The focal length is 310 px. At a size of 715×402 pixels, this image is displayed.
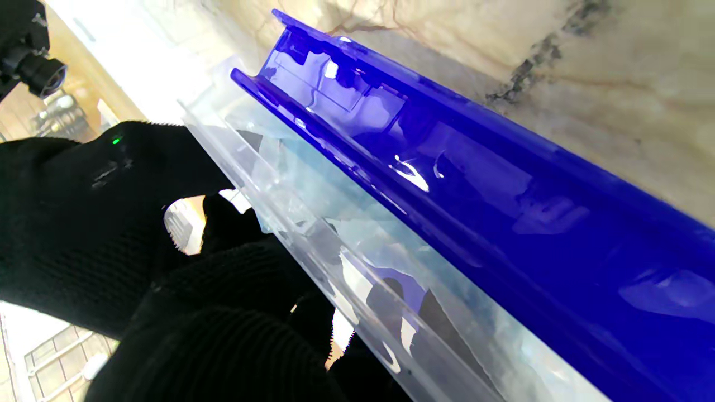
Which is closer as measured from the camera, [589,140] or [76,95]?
[589,140]

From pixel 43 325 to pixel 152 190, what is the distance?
1.664ft

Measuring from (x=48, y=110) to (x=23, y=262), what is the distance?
2.227 feet

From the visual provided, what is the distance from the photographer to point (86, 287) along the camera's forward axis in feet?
0.329

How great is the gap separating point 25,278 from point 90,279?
0.017m

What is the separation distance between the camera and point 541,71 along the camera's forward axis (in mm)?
71

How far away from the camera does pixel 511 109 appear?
8.3 centimetres

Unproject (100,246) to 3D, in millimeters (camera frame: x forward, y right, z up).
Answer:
(100, -82, -12)

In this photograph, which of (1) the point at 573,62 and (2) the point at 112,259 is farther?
(2) the point at 112,259

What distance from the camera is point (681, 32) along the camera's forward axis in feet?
0.157

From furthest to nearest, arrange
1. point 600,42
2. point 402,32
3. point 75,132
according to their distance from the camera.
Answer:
point 75,132
point 402,32
point 600,42

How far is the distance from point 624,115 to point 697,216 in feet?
0.087

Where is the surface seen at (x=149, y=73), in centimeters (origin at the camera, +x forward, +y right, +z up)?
(58.8, -38.8, 26.7)

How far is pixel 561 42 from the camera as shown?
0.063 meters

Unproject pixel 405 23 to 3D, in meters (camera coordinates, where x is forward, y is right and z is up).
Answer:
(0.094, 0.017, 0.058)

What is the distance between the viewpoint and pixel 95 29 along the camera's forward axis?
62.0 centimetres

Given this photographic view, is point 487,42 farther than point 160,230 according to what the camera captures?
No

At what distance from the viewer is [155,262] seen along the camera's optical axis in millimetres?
111

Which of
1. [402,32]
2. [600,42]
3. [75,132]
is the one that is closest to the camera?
[600,42]

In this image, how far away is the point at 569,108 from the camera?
0.233 feet

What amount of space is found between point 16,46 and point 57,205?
70 millimetres

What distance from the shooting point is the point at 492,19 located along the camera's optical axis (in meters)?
0.071
